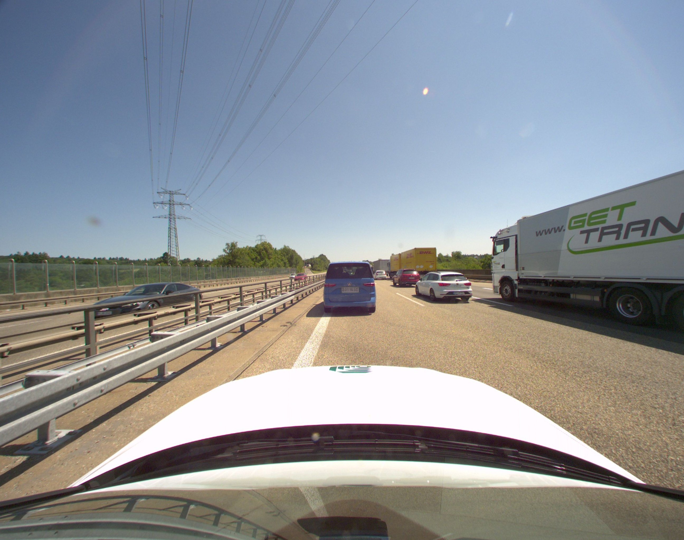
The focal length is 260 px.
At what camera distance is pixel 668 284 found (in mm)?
6545

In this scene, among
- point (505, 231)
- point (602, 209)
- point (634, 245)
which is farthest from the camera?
point (505, 231)

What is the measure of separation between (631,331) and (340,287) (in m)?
7.51

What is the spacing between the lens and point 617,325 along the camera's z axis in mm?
6597

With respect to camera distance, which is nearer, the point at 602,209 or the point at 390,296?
the point at 602,209

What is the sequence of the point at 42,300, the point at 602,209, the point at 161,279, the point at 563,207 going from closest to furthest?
1. the point at 602,209
2. the point at 563,207
3. the point at 42,300
4. the point at 161,279

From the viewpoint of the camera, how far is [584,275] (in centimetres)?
800

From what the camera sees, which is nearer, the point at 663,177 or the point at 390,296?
the point at 663,177

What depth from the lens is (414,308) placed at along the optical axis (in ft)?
32.9

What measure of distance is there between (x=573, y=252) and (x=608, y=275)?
143 cm

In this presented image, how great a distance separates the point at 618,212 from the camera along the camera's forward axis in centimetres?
703

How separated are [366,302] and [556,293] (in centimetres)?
688

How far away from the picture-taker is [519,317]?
7.96 metres

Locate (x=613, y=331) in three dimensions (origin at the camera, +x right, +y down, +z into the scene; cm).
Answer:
(624, 147, 600)

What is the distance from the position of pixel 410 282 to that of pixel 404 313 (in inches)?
539

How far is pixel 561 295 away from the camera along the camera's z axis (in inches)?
399

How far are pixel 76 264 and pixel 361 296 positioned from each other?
28.1m

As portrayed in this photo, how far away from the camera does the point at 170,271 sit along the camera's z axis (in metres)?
34.6

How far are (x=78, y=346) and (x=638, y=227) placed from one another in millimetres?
14288

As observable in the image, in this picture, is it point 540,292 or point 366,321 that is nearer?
point 366,321

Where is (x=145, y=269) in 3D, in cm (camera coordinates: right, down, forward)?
(-2428, 9, 3090)

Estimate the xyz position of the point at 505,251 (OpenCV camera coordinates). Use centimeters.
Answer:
(750, -78, 1207)

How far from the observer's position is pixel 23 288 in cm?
1906
